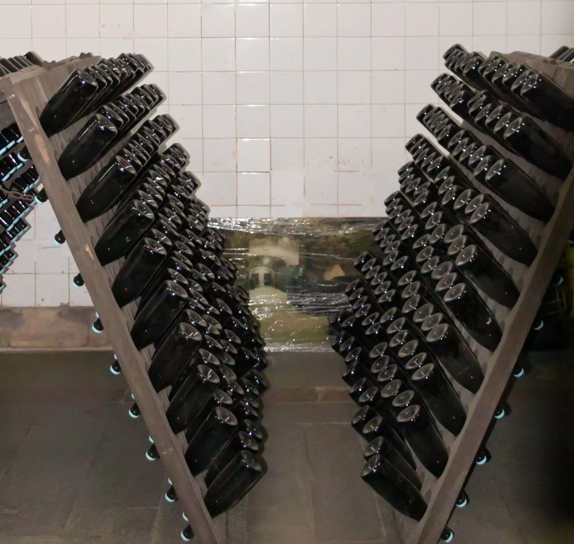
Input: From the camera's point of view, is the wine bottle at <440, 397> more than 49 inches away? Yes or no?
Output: Yes.
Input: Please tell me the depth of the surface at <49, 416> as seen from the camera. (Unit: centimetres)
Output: 396.1 centimetres.
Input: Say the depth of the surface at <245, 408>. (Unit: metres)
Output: 3.138 metres.
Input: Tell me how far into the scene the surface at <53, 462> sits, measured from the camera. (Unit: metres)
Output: 3.564 metres.
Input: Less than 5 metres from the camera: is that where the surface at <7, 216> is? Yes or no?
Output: Yes.
